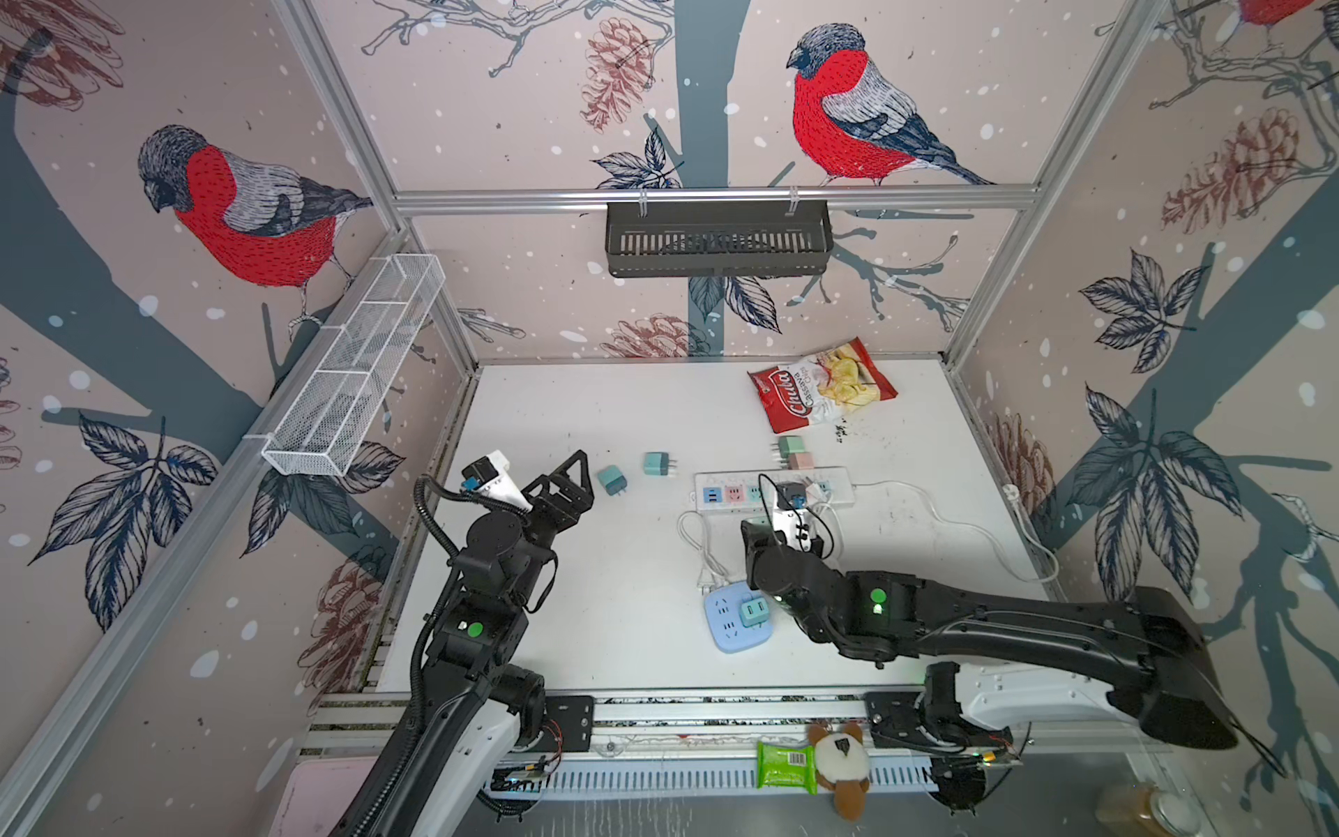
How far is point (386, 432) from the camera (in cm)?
96.4
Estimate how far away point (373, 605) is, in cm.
91.0
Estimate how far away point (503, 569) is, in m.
0.545
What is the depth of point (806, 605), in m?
0.537
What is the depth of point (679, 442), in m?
1.075
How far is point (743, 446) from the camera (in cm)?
108.3
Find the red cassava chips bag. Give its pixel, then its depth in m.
(826, 385), 1.105 m
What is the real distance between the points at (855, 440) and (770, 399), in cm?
20.0
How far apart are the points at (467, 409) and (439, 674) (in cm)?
74.4
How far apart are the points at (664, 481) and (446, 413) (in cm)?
56.5
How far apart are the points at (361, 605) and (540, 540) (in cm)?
48.5
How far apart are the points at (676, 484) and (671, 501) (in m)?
0.045
